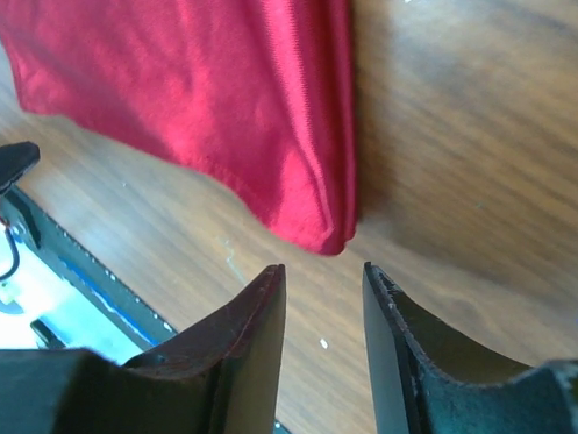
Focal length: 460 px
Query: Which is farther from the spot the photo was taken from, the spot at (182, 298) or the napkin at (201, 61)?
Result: The spot at (182, 298).
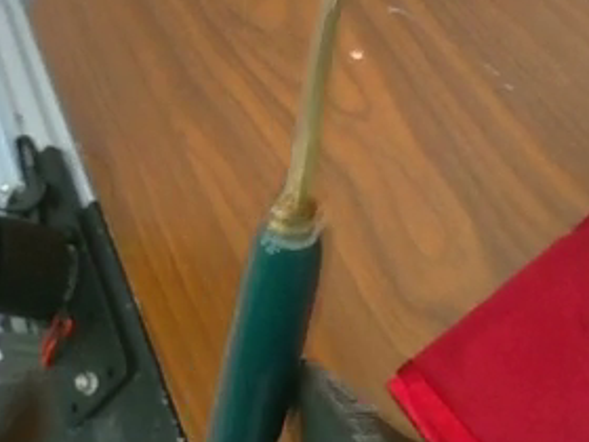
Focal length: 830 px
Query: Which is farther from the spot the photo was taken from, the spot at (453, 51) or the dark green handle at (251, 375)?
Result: The spot at (453, 51).
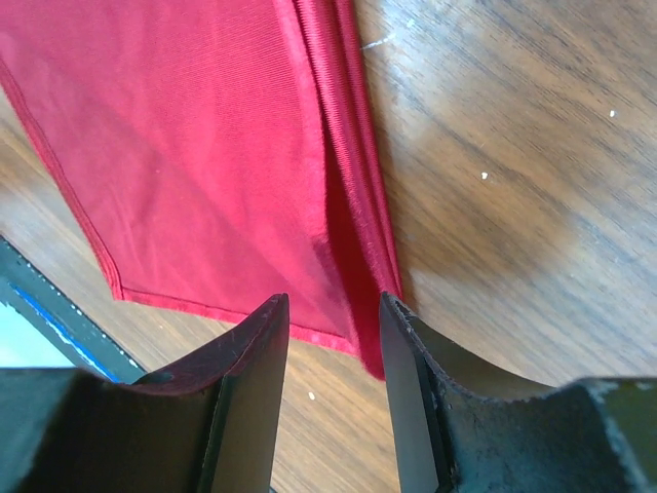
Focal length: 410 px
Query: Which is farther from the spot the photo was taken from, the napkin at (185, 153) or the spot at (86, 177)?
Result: The spot at (86, 177).
